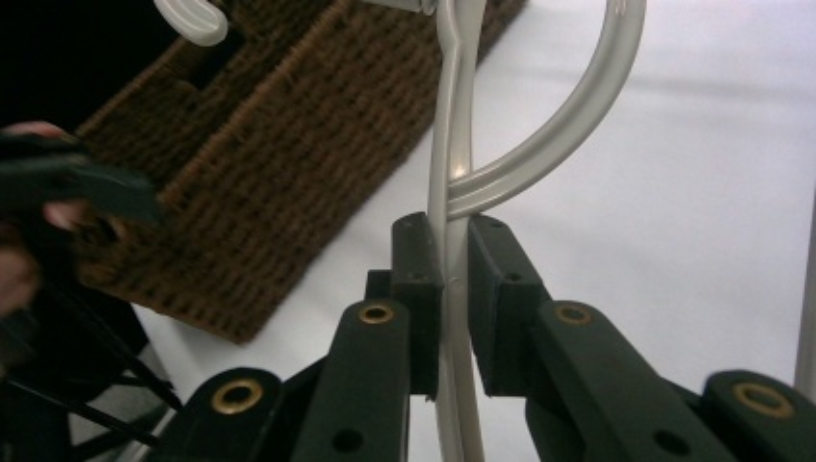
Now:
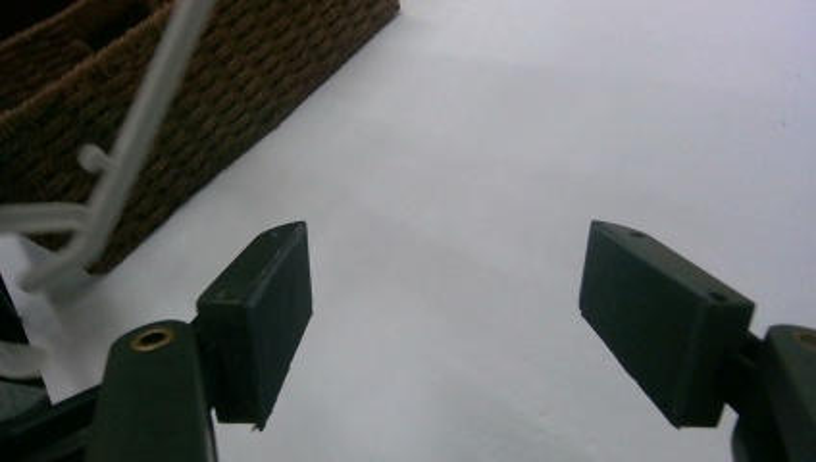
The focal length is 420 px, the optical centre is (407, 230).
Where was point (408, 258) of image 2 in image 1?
hidden
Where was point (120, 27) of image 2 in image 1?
[217, 60]
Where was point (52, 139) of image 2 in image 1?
[195, 219]
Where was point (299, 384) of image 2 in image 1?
out of view
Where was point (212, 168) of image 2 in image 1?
[344, 217]
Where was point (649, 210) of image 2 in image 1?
out of view
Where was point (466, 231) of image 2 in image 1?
[711, 311]
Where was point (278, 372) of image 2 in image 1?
on the gripper
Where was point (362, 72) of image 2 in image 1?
[498, 85]
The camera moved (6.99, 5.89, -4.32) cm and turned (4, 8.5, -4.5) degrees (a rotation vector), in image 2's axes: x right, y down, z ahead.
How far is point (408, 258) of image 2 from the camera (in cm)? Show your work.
Same point in image 1: hidden, so can't triangulate
Depth by eye ~ 24.7 cm
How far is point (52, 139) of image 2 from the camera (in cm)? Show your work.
Same point in image 1: (195, 219)
Lens distortion: small
Corrected for the turn = (195, 219) rotated by (-4, -8.5, 4.5) degrees = (111, 228)
Parallax in y = 228 - 139 = 89 px
Pixels from centre = 228 - 230 = -2 px
Depth = (focal length * move down - pixels from centre * move ahead) / parallax = (420 * 5.89 - (-2) * (-4.32)) / 89 = (2473.8 - 8.64) / 89 = 2465.16 / 89 = 27.7 cm
